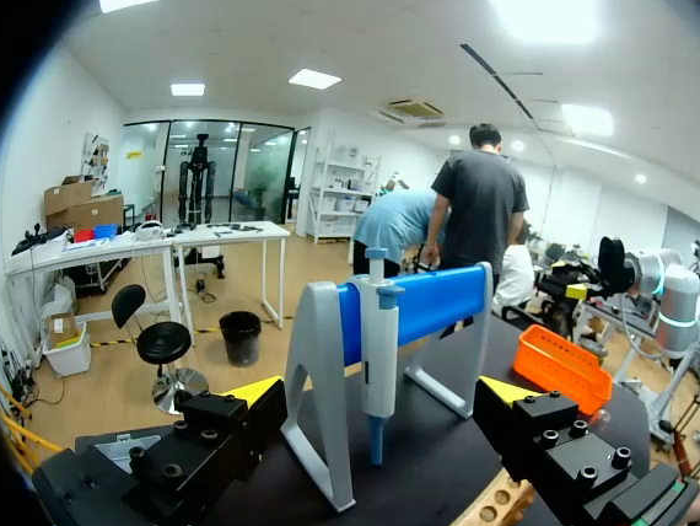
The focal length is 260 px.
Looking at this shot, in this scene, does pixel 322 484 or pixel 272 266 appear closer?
pixel 322 484

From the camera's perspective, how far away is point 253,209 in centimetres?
548.5

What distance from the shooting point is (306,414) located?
0.37 metres

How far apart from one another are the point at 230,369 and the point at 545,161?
5753 millimetres

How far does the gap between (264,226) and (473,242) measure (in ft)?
4.55

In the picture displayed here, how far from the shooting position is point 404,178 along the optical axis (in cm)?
547.7

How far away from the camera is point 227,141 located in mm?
4651

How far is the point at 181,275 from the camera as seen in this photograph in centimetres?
138.0

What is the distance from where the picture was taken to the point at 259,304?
7.467 ft

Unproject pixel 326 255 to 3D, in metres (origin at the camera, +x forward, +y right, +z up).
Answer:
(3.999, -0.367, 0.123)

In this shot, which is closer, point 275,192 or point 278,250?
point 278,250

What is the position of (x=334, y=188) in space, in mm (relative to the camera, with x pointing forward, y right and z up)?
(4538, -290, 1327)

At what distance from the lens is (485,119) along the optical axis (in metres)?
3.25

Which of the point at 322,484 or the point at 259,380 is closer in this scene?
the point at 322,484

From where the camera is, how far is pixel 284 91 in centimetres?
355.2

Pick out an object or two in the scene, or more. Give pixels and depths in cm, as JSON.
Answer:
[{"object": "pipette", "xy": [378, 347], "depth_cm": 19.3}]

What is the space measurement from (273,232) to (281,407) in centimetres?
168.2

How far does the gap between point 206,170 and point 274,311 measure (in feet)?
5.93
